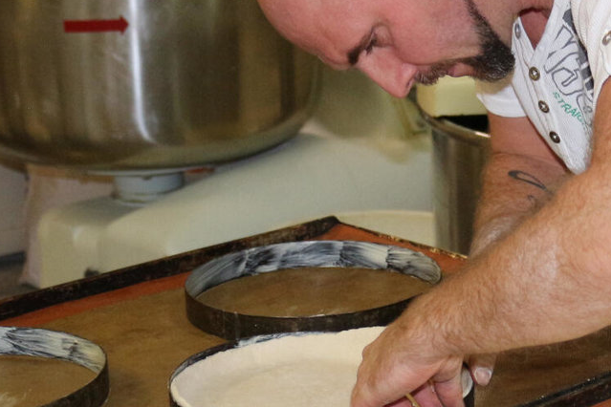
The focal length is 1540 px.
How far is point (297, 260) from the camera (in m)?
1.85
